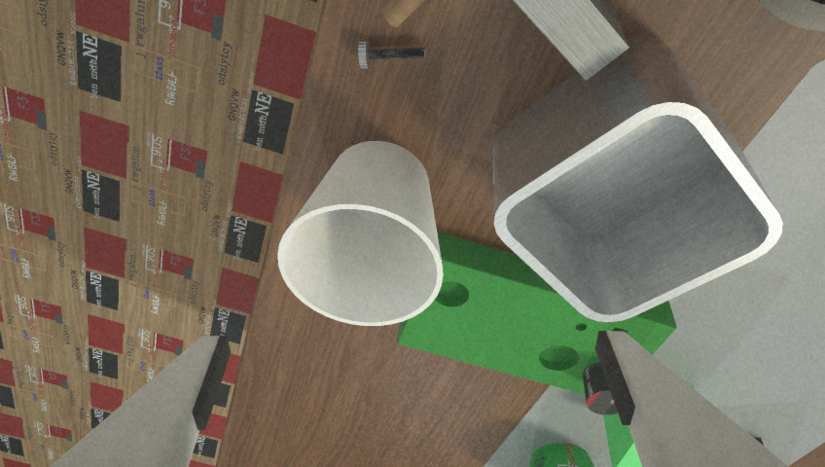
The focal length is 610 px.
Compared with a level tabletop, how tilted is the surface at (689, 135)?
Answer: 0 degrees
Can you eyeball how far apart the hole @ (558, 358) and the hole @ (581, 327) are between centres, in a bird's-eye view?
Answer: 3.6cm
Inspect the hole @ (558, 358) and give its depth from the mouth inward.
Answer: 0.7cm
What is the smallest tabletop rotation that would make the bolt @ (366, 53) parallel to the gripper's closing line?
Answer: 4 degrees
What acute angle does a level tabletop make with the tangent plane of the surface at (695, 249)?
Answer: 90 degrees
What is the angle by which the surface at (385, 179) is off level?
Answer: 81 degrees
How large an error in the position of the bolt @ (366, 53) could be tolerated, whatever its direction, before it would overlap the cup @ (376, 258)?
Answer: 4.8cm
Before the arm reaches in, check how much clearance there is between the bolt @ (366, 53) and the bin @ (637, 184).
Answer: 6.2cm
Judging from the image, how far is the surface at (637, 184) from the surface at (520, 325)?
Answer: 12.3cm
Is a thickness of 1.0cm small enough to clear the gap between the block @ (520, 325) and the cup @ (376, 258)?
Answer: yes
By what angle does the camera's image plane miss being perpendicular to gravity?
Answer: 41 degrees
